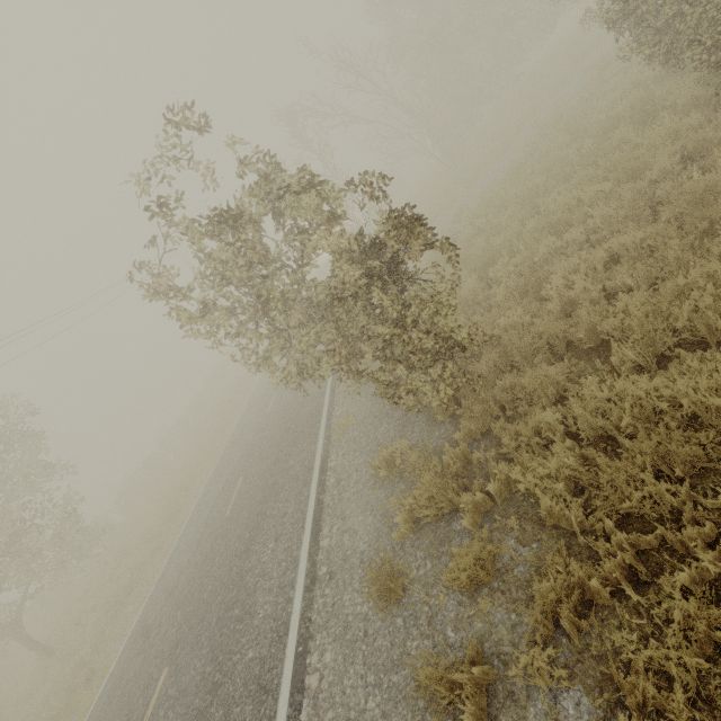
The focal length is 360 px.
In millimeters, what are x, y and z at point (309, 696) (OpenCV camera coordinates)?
(-635, 4169, 4469)

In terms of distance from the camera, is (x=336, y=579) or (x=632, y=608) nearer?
(x=632, y=608)

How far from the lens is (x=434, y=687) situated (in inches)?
130

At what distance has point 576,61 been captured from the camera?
18.8 m

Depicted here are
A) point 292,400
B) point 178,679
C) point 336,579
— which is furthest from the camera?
point 292,400

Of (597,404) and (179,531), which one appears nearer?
(597,404)

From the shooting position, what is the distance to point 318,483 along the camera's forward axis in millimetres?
7797

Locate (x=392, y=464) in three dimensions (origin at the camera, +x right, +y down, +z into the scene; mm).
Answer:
(570, 1851, 6402)

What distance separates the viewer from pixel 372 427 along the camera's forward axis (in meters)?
8.04

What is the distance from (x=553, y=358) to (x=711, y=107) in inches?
234

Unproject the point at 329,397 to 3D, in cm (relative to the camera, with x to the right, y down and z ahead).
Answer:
(-94, 111, 1097)

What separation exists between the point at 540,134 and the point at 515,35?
11.4m

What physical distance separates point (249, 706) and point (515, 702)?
12.4ft

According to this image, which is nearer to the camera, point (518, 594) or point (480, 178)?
point (518, 594)

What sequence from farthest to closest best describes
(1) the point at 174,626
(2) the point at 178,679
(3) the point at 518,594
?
(1) the point at 174,626
(2) the point at 178,679
(3) the point at 518,594

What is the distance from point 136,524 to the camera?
1894cm

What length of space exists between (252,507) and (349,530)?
4000mm

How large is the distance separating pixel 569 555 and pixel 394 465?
3171mm

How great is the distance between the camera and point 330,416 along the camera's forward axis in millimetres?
10023

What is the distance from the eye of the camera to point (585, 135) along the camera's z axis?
32.4ft

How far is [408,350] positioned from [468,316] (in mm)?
3375

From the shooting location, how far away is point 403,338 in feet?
16.2
